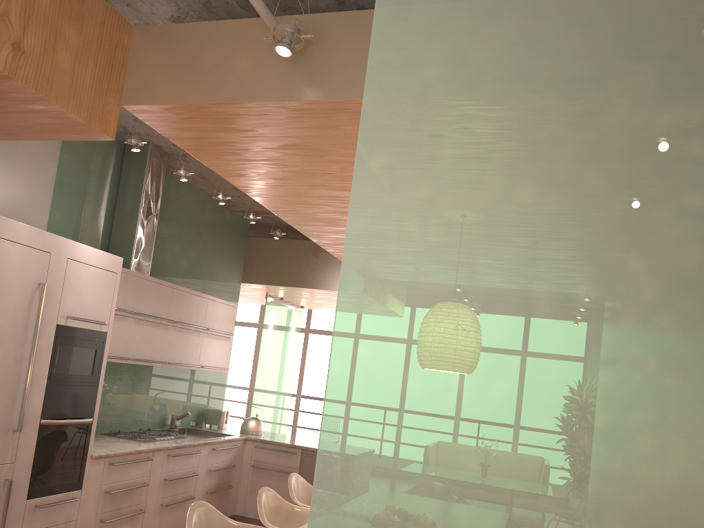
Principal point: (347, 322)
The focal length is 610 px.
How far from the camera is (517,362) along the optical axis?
3.91 feet

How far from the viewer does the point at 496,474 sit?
1.18 metres

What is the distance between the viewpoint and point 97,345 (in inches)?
163

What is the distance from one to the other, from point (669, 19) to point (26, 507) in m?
3.97

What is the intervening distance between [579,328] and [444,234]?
33cm

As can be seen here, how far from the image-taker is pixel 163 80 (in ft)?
9.35

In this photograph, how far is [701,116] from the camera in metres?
1.15

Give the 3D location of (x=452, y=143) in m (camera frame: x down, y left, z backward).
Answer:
(-0.38, -0.22, -1.29)

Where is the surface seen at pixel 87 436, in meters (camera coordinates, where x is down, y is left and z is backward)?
(0.77, 1.77, -4.12)

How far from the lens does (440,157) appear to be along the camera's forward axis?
129 centimetres

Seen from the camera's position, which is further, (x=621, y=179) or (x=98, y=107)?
(x=98, y=107)

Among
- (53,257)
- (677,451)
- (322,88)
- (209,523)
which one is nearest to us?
(677,451)

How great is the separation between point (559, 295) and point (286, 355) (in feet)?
26.0

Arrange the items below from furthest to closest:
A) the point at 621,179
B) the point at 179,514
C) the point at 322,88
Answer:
the point at 179,514
the point at 322,88
the point at 621,179

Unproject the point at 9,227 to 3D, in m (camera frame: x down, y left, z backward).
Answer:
(-0.53, 1.88, -3.38)

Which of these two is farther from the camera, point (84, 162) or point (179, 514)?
point (179, 514)

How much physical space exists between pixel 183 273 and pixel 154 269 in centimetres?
48

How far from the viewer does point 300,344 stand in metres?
11.8

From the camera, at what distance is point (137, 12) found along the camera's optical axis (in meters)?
3.18

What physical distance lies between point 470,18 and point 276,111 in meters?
1.58

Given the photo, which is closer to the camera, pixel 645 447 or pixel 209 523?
pixel 645 447

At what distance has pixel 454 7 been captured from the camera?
1.33m

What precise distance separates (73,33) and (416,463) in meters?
2.43
